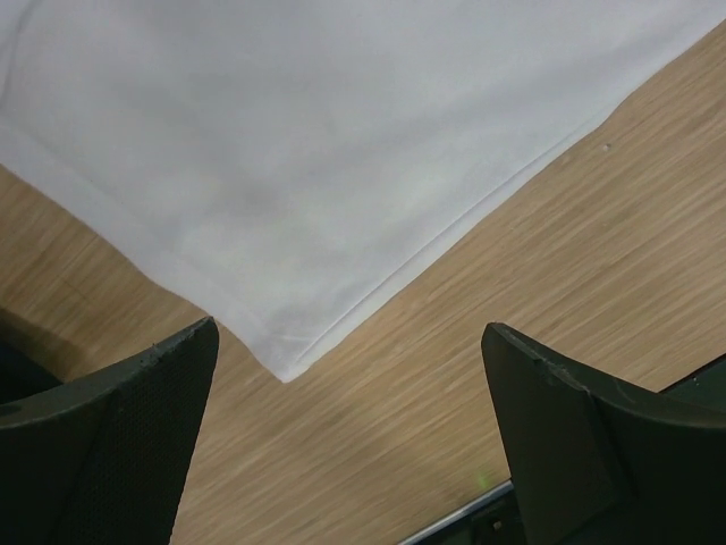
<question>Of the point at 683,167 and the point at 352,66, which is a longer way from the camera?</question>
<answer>point at 683,167</answer>
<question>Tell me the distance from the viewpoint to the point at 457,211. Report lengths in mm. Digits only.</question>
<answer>232</answer>
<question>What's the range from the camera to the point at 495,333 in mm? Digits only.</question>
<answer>139</answer>
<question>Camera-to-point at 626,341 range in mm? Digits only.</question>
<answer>291</answer>
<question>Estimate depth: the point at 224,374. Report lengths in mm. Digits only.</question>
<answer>269</answer>
